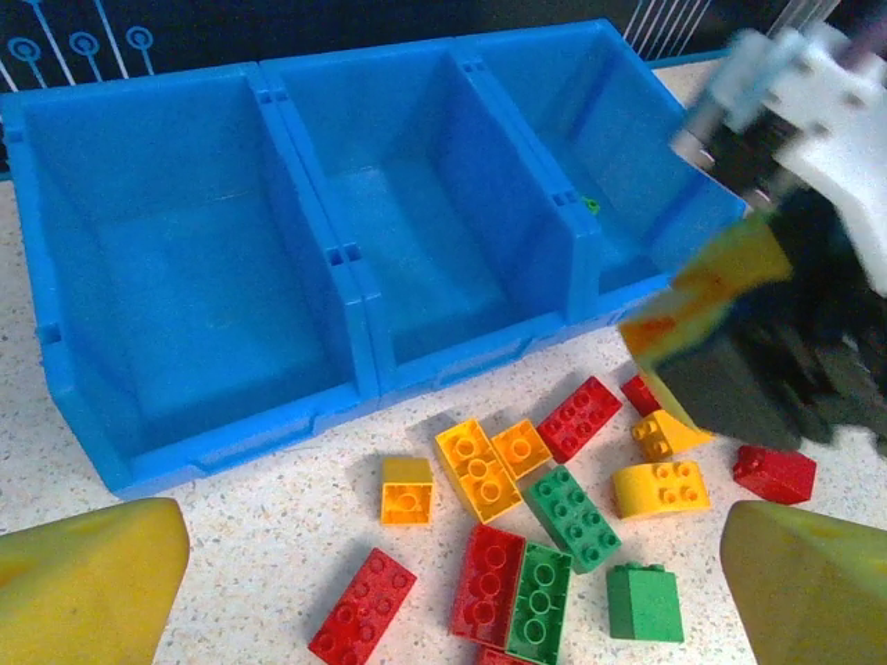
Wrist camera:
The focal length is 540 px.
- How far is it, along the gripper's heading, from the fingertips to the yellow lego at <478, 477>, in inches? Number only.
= 8.2
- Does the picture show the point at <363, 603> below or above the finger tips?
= below
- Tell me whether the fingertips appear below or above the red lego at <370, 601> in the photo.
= above
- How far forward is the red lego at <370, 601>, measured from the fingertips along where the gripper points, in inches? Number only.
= 5.3
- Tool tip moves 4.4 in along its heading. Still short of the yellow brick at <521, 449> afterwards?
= yes
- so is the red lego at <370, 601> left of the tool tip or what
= yes
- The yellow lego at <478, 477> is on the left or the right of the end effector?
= right
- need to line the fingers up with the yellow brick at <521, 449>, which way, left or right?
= right
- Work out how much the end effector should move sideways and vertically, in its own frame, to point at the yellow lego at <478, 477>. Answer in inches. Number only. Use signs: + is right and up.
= [0.7, -6.9]
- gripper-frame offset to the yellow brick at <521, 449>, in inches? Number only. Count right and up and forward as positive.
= [1.9, -6.6, 9.0]
